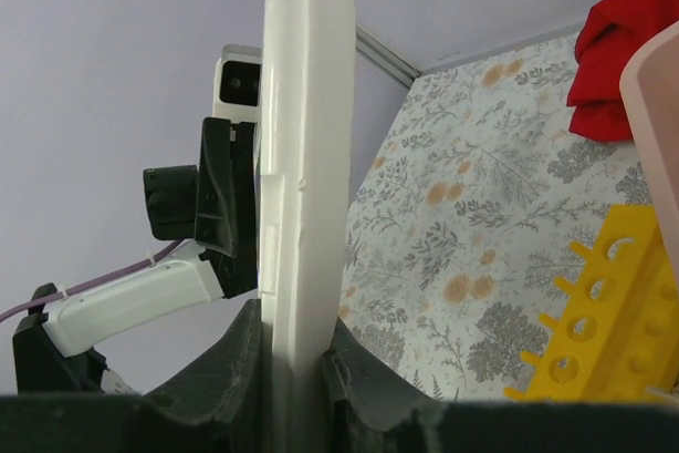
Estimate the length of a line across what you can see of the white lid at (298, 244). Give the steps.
Actual size ≈ 1.9 cm
Edge pixels: (260, 243), (344, 246)
Size in pixels = √((344 − 260)² + (246 − 243)²) = 84 px
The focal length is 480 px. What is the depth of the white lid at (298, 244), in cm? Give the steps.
Distance from the camera = focal length × actual size / size in pixels = 480 × 1.9 / 84 = 10.9 cm
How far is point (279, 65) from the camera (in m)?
0.105
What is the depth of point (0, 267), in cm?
79.0
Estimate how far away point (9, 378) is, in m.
0.809
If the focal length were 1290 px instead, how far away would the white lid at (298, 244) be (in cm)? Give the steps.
Distance from the camera = focal length × actual size / size in pixels = 1290 × 1.9 / 84 = 29.2 cm
